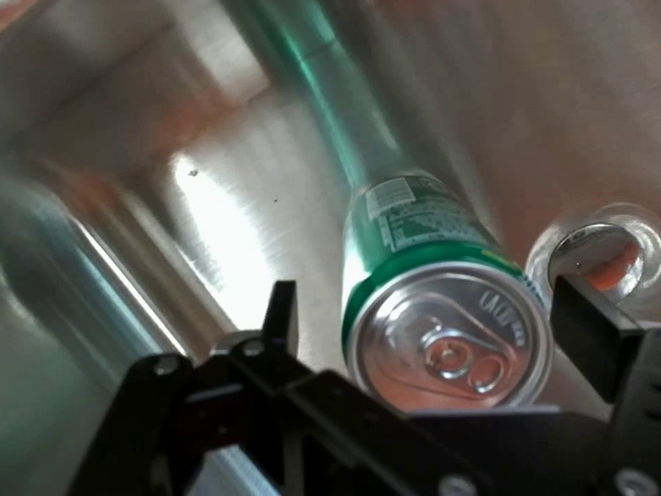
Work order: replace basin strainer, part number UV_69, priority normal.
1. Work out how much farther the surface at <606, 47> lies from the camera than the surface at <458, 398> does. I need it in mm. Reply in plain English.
55 mm behind.
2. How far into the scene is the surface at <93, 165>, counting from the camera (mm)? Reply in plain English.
200 mm or so.
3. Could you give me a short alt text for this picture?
Green drink can between black gripper jaws in a metal sink
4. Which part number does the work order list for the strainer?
The work order lists part number UV_69.
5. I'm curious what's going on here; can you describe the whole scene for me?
A green and silver drink can lies on its side in a shiny metal basin, with its top facing the camera. Black gripper jaws reach in from the bottom of the view on either side of it. A round drain-like fitting sits to the right, and the metal shows blurry reflections, including a green streak.
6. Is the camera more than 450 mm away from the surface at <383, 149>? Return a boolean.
false
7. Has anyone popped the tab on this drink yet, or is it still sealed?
It still looks sealed, with the tab lying flat on the lid.
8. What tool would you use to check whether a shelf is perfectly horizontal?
A spirit level
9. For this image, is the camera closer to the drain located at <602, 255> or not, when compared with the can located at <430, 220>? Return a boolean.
false
